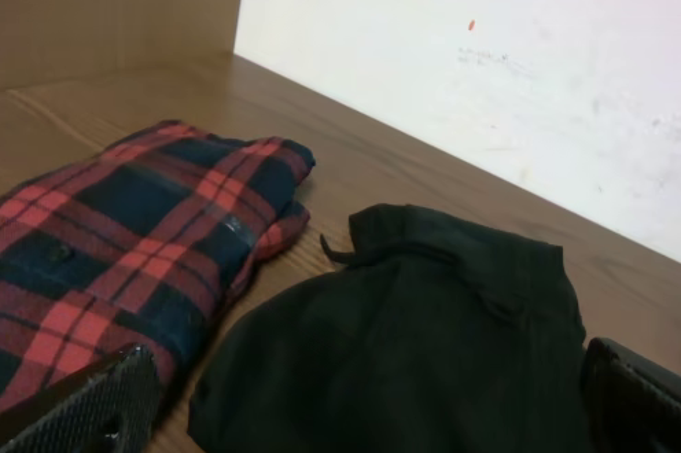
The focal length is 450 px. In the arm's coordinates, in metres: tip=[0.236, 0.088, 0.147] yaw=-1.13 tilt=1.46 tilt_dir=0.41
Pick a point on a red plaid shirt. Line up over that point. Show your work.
Red plaid shirt: pixel (102, 261)
Spot straight below the gripper: below the picture
Error right in the picture: about -0.110 m
Error up in the picture: about 0.123 m
Picture right, in the arm's axes = (cos(yaw), sin(yaw)) = (cos(-1.13), sin(-1.13)) = (0.427, -0.904)
Picture up, in the arm's axes = (-sin(yaw), cos(yaw)) = (0.904, 0.427)
Move = error right * picture right + error up * picture up = -0.110 * (0.427, -0.904) + 0.123 * (0.904, 0.427) = (0.064, 0.152) m
Target = tip + move = (0.236, 0.088) + (0.064, 0.152) = (0.300, 0.240) m
Length of the move = sqrt(0.064^2 + 0.152^2) = 0.165 m
Already lined up (within 0.02 m)? 0.165 >= 0.02, so no
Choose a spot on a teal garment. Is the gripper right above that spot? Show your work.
Teal garment: pixel (413, 354)
Spot straight below the gripper: below the picture
Error right in the picture: about 0.067 m
Error up in the picture: about 0.104 m
Picture right, in the arm's axes = (cos(yaw), sin(yaw)) = (cos(-1.13), sin(-1.13)) = (0.427, -0.904)
Picture up, in the arm's axes = (-sin(yaw), cos(yaw)) = (0.904, 0.427)
Move = error right * picture right + error up * picture up = 0.067 * (0.427, -0.904) + 0.104 * (0.904, 0.427) = (0.123, -0.016) m
Target = tip + move = (0.236, 0.088) + (0.123, -0.016) = (0.359, 0.072) m
Length of the move = sqrt(0.123^2 + (-0.016)^2) = 0.124 m
Lined up (within 0.02 m)? 0.124 >= 0.02, so no
